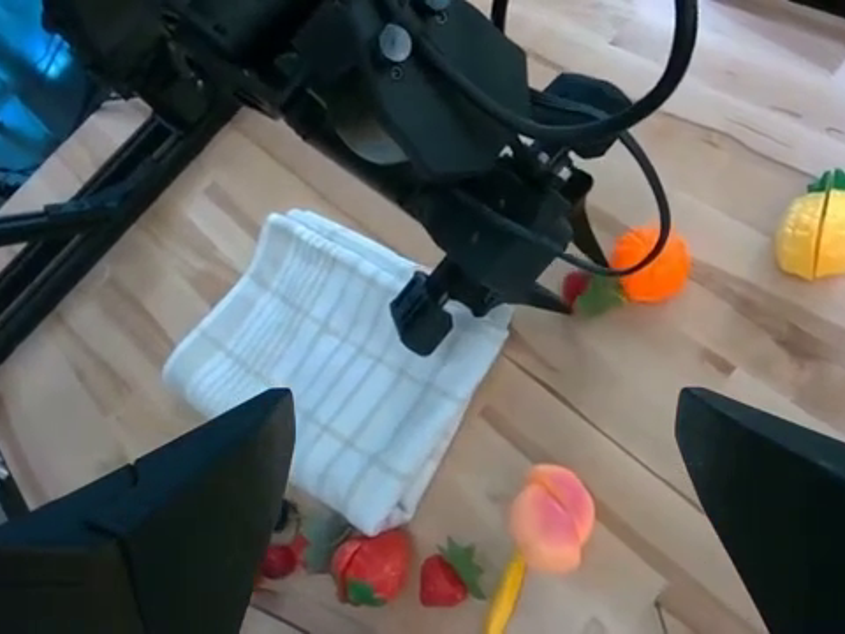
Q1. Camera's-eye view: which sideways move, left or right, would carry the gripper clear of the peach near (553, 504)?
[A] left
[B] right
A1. A

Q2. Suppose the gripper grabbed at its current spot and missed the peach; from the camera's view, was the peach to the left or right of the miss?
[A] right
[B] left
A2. A

